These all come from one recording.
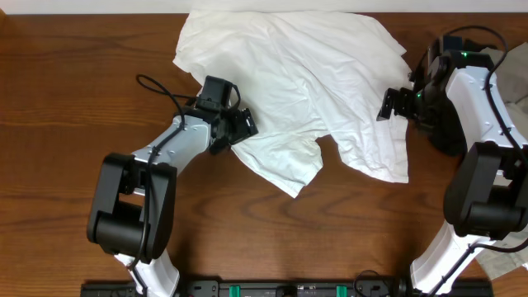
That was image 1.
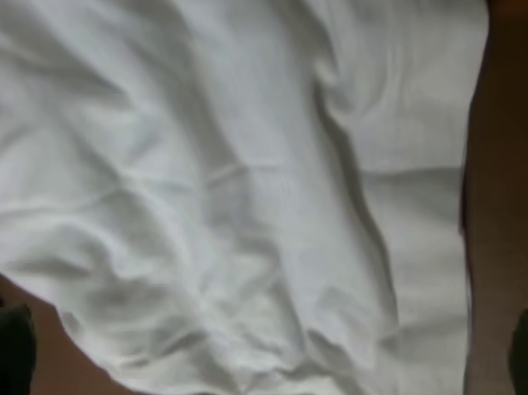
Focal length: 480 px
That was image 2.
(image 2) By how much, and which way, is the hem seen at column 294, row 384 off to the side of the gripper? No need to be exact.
right 10 mm
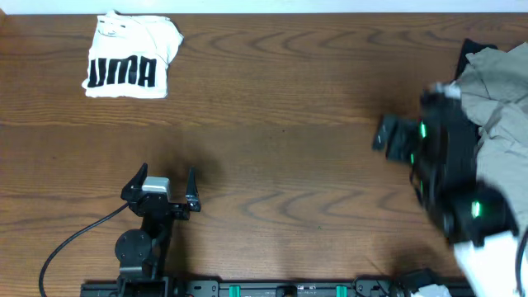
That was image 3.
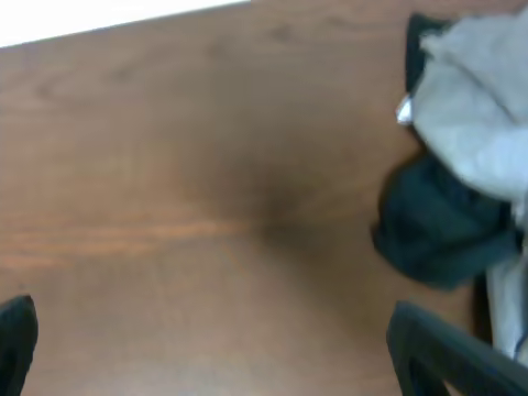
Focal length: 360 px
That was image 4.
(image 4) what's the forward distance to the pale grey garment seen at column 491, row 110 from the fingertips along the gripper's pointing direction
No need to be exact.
~266 mm
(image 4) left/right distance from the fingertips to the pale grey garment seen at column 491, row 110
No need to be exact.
right 260 mm
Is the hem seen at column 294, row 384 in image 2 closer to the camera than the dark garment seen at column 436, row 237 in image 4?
yep
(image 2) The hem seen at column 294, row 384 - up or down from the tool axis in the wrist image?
down
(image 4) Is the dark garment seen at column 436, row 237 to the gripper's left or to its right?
right
